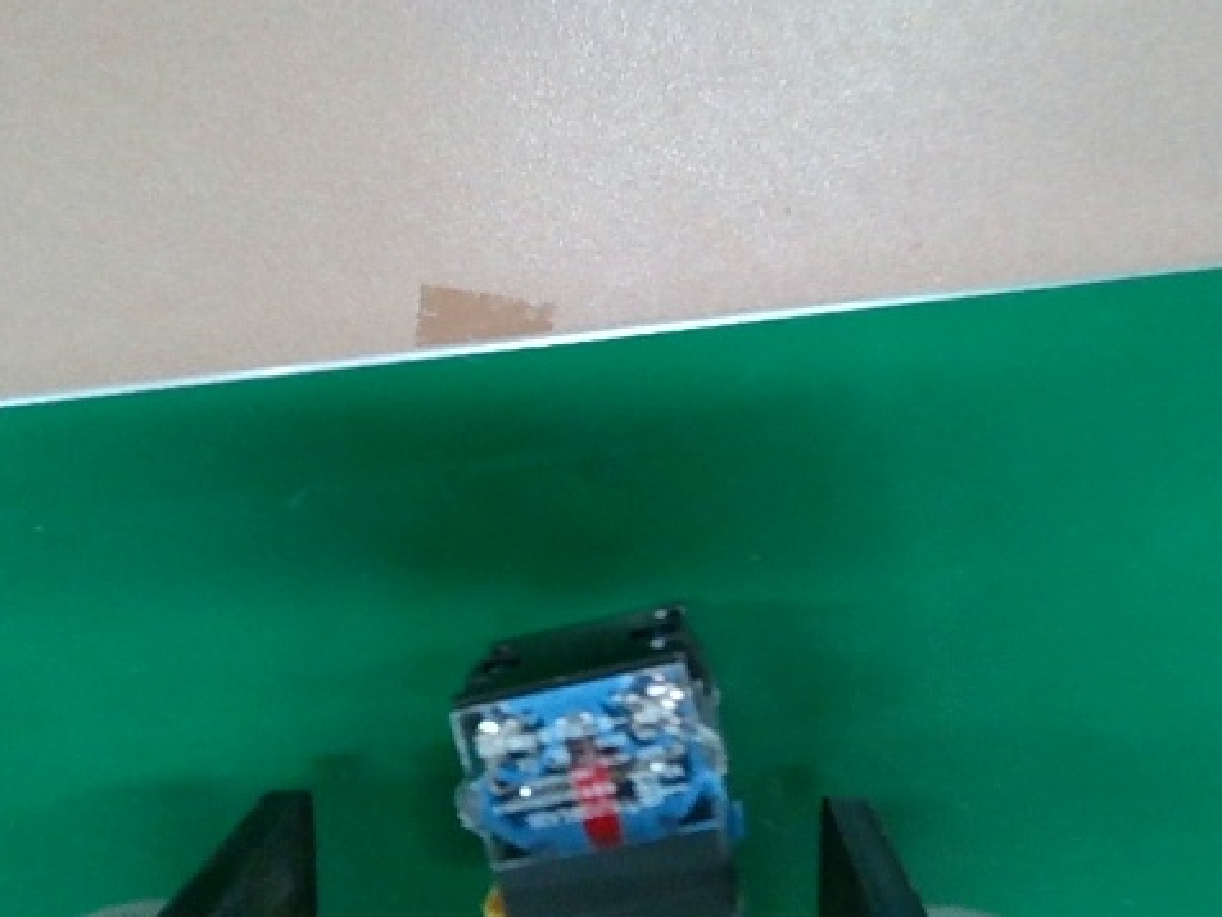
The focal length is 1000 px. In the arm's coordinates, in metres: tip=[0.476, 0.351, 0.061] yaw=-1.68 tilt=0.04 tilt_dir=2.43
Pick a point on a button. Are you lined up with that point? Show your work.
Button: pixel (596, 812)
Going straight down, the gripper lands at: (575, 833)
Error right in the picture ~ 0.006 m
Error up in the picture ~ 0.018 m
Picture right, in the arm's axes = (cos(yaw), sin(yaw)) = (cos(-1.68), sin(-1.68)) = (-0.109, -0.994)
Picture up, in the arm's axes = (-sin(yaw), cos(yaw)) = (0.994, -0.109)
Move = error right * picture right + error up * picture up = 0.006 * (-0.109, -0.994) + 0.018 * (0.994, -0.109) = (0.017, -0.008) m
Target = tip + move = (0.476, 0.351) + (0.017, -0.008) = (0.493, 0.343) m
Length of the move = sqrt(0.017**2 + (-0.008)**2) = 0.019 m
Lined up (within 0.02 m)? 0.019 < 0.02, so yes
